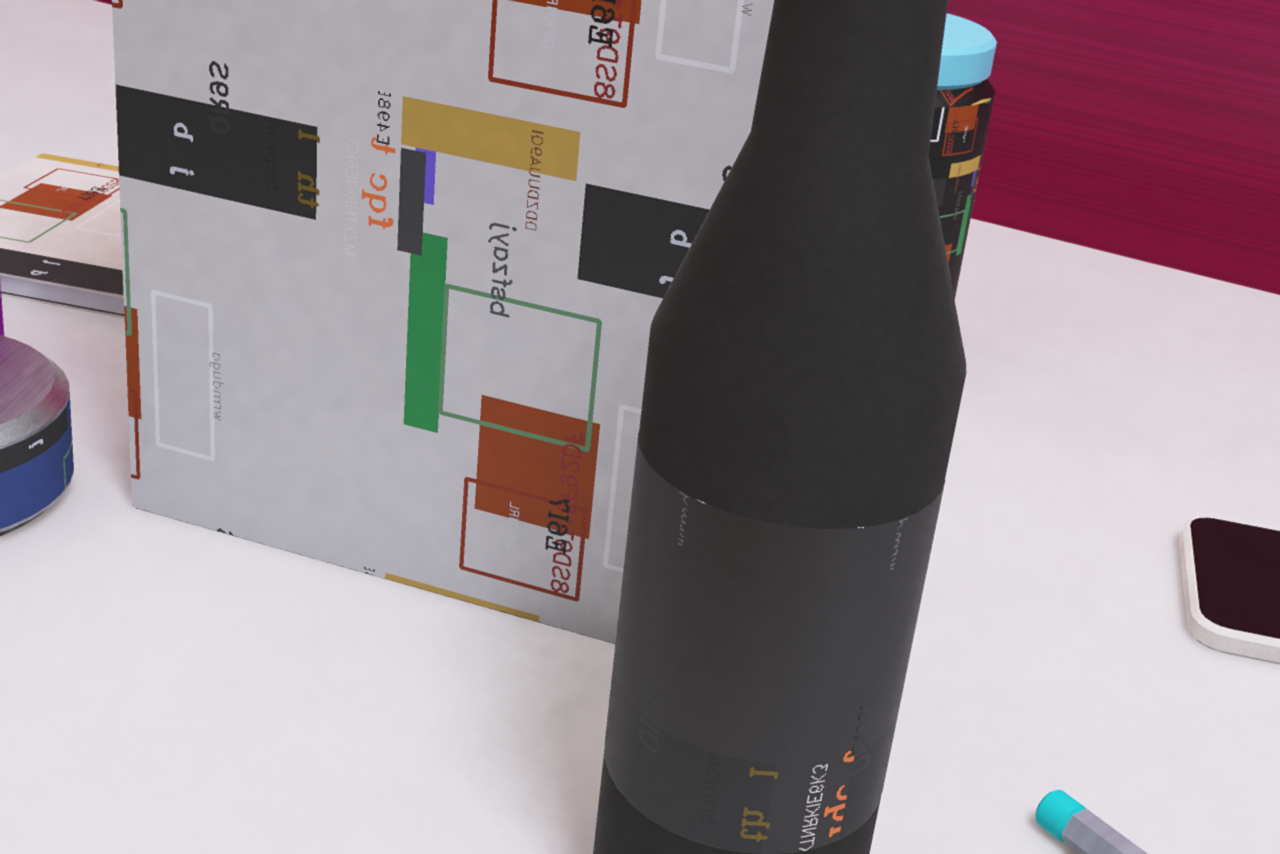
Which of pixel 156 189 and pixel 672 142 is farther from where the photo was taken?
pixel 156 189

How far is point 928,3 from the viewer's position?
28.6cm

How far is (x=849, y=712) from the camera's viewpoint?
33.2 cm

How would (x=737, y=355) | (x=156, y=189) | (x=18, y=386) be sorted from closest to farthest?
(x=737, y=355)
(x=156, y=189)
(x=18, y=386)

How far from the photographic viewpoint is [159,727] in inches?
16.68

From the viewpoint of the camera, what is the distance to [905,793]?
429 millimetres

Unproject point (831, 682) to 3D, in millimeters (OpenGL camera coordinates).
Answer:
(36, -48, -327)

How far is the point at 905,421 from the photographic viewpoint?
1.000 ft

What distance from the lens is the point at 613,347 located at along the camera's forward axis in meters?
0.438

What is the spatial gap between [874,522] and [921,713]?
0.534ft

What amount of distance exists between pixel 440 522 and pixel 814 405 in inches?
7.90

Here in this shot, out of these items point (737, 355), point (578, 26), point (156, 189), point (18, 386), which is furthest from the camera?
point (18, 386)

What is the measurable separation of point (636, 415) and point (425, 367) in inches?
2.36

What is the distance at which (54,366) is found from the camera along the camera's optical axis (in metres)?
0.518

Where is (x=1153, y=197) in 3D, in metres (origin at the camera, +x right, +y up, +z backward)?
(0.286, 0.128, -0.962)

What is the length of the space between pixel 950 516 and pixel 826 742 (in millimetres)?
238

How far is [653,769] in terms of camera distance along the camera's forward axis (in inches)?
13.54

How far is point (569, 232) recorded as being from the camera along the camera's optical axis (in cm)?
42.9

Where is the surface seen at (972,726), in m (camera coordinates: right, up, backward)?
(0.088, -0.079, -0.457)

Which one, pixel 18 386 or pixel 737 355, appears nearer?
pixel 737 355

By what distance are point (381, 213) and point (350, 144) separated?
1.9cm

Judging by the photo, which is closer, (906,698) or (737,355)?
(737,355)

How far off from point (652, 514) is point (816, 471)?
0.037m
